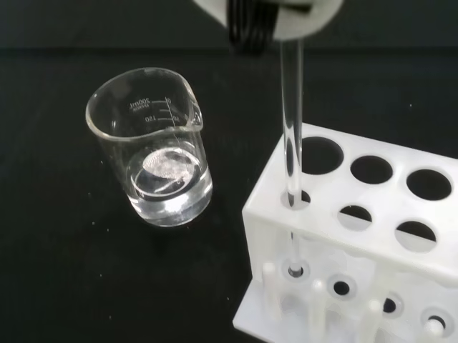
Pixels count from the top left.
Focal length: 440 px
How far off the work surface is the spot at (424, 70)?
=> 0.0 centimeters
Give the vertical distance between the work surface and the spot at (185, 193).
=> 2.9 centimeters
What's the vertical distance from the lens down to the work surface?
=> 27.8 centimeters
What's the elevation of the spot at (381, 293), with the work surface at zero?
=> 5.6 centimeters
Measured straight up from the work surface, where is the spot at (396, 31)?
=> 0.0 centimeters
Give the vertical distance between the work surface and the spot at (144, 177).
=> 5.0 centimeters
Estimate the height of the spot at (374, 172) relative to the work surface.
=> 8.6 centimeters
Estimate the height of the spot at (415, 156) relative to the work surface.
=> 9.0 centimeters
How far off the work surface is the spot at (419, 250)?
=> 8.8 centimeters
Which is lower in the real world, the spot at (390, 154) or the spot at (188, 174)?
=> The spot at (188, 174)
